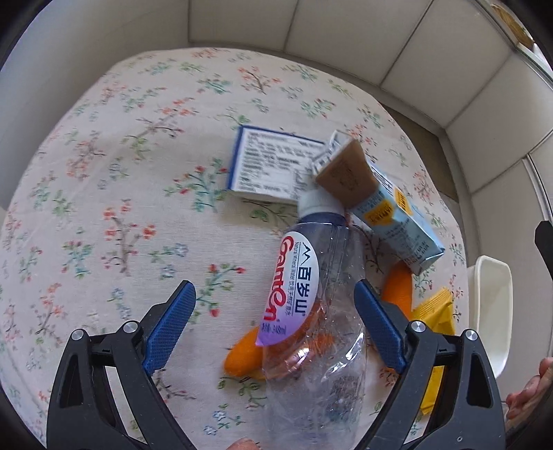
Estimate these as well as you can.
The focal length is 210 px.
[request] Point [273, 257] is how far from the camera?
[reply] 14.9 centimeters
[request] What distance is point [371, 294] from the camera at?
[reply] 8.9 centimeters
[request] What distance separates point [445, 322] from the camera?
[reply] 13.2 centimeters
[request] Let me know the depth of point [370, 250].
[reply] 16.7 centimeters
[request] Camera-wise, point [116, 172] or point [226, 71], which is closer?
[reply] point [116, 172]
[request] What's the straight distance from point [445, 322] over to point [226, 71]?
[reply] 35.1 centimeters
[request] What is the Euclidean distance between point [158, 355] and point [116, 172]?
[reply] 15.5 centimeters
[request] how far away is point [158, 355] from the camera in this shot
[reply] 6.2 centimeters
